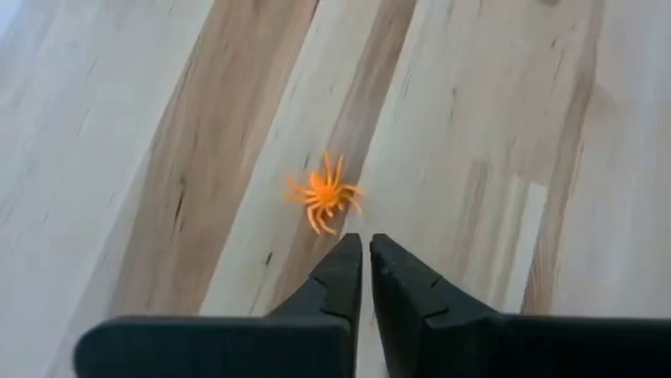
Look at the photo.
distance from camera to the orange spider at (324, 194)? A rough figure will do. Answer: roughly 14cm
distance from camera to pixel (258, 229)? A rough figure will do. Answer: roughly 14cm
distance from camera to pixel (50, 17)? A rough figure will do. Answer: roughly 14cm
